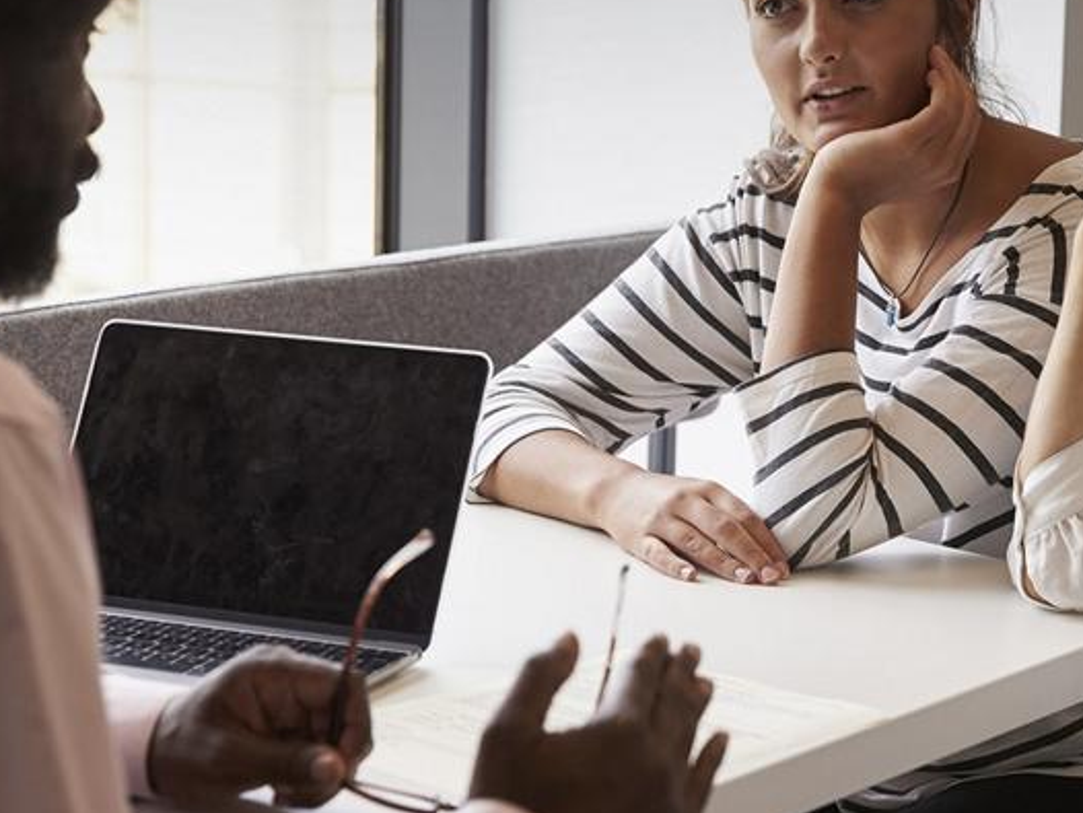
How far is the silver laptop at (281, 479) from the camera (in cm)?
138.8
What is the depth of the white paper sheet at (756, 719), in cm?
122.4
